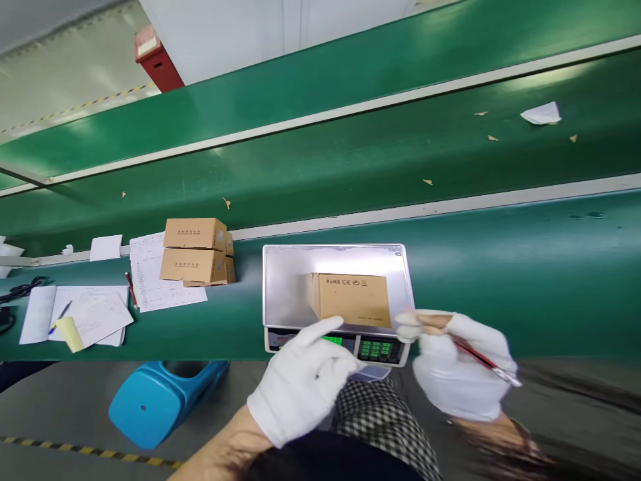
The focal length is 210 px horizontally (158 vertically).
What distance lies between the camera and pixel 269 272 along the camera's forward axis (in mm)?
425

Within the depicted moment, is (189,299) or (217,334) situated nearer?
(189,299)

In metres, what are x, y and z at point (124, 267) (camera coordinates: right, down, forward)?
(-0.582, 0.116, 0.488)

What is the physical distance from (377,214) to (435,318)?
423 mm

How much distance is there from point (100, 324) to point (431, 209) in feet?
3.242

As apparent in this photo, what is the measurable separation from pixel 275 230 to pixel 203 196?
275 millimetres

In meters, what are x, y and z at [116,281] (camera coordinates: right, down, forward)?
(-0.601, 0.173, 0.473)

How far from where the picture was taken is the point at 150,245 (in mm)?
515

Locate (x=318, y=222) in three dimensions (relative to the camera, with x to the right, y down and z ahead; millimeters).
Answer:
(-8, -65, 601)

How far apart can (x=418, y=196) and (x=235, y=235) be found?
49.2 centimetres

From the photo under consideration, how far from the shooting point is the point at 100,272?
0.471m

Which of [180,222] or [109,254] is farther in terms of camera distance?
[109,254]

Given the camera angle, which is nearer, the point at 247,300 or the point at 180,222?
the point at 180,222

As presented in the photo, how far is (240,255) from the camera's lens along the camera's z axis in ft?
1.753

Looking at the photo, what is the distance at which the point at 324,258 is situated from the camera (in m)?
0.448

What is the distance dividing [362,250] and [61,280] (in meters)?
0.914

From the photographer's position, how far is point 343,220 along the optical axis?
24.23 inches

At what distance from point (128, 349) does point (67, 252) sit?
0.484 metres

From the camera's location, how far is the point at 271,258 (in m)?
0.431

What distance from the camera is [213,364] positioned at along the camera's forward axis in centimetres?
92.5

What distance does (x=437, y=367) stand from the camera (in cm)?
25.1
